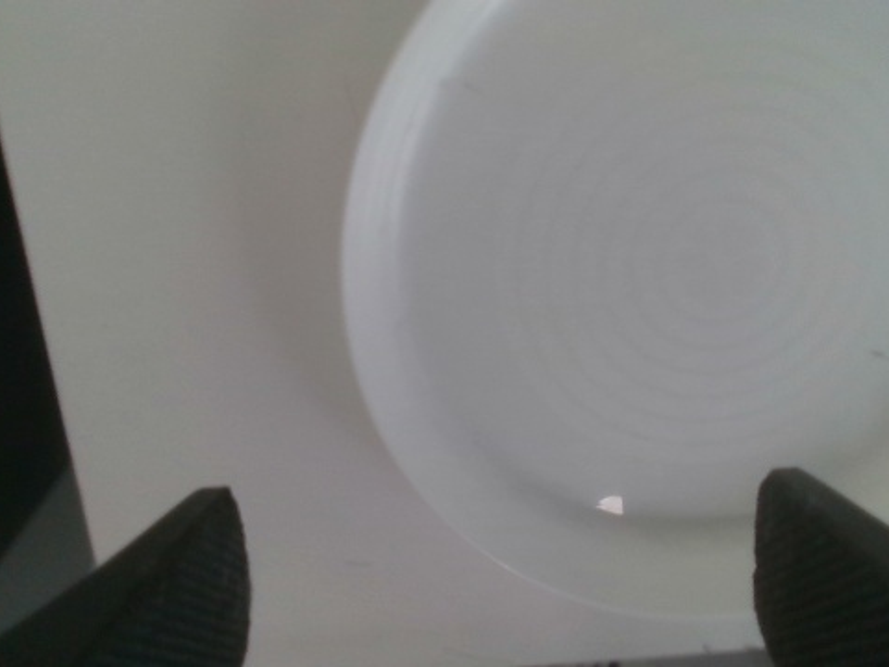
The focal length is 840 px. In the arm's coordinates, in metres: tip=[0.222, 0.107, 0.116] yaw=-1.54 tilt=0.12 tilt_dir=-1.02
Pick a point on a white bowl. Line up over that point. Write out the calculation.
White bowl: at (699, 295)
Where the gripper would land: (453, 339)
Gap right in the picture ≈ 0.062 m
Gap up in the picture ≈ 0.008 m
Picture right, in the arm's axes = (cos(yaw), sin(yaw)) = (cos(-1.54), sin(-1.54)) = (0.031, -1.000)
Picture up, in the arm's axes = (-sin(yaw), cos(yaw)) = (1.000, 0.031)
Move = gap right · picture right + gap up · picture up = 0.062 · (0.031, -1.000) + 0.008 · (1.000, 0.031) = (0.010, -0.062) m
Target = tip + move = (0.222, 0.107) + (0.010, -0.062) = (0.232, 0.045) m
Length of the move = √(0.010² + (-0.062)²) = 0.063 m
Lined up to begin with (within 0.02 m)? 0.063 ≥ 0.02, so no
